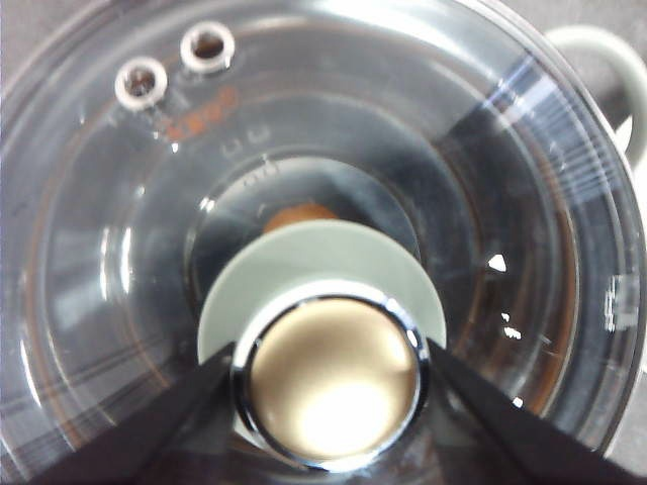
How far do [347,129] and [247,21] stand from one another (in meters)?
0.101

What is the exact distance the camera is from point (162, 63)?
0.148m

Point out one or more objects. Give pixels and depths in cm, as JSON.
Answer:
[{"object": "lid knob", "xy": [330, 354], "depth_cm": 10.4}]

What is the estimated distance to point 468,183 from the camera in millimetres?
236

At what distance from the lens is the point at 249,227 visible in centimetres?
25.7

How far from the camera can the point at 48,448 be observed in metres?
0.166

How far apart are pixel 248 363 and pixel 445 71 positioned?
0.130 m

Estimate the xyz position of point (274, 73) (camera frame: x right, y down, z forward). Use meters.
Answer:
(-0.024, -0.066, 0.179)

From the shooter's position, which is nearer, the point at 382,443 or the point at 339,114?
the point at 382,443

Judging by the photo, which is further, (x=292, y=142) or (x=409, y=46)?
(x=292, y=142)

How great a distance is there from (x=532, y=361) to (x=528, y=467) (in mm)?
154

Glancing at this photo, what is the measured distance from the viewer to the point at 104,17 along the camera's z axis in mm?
139

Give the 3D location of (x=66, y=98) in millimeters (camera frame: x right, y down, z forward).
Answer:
(-86, -45, 146)

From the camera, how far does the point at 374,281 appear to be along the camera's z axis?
123 mm

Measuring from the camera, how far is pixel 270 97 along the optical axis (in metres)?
0.202

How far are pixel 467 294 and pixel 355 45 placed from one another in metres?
0.151

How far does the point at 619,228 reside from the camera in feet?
0.556

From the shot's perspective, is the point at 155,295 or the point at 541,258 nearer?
the point at 541,258
